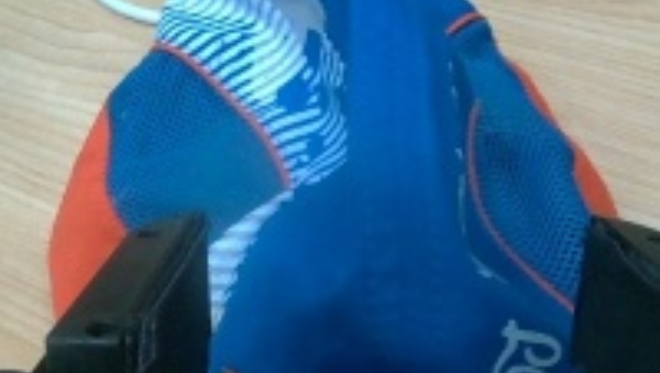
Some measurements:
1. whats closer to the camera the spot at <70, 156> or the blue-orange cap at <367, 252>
the blue-orange cap at <367, 252>
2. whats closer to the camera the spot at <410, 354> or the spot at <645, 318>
the spot at <645, 318>
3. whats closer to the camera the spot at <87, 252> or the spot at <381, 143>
the spot at <381, 143>
